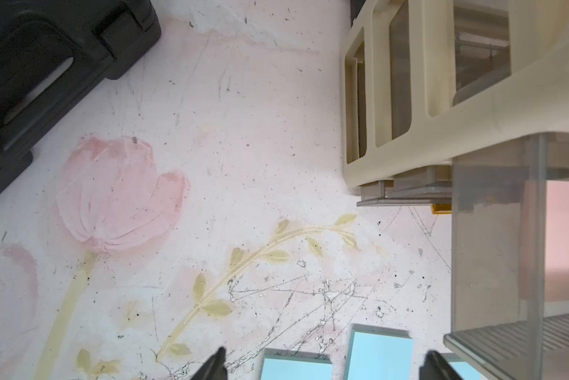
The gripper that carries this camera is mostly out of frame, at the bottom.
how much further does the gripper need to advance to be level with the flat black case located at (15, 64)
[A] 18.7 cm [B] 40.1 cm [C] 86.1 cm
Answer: A
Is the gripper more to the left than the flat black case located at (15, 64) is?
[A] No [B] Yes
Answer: A
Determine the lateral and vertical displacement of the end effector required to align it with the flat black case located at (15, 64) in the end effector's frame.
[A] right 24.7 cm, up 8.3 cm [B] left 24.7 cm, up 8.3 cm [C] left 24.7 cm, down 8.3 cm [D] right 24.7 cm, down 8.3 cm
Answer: B
